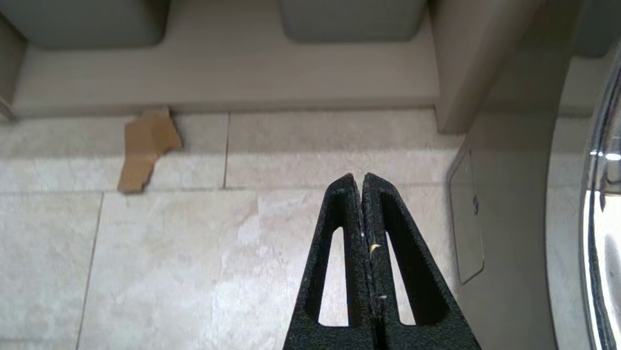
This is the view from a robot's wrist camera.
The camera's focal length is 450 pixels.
sensor-to-point at [241, 86] distance (centimetres): 77
range to the point at [570, 196] (centimetres): 33
Euclidean distance the point at [329, 5] to the point at [241, 86] (centimetres): 19
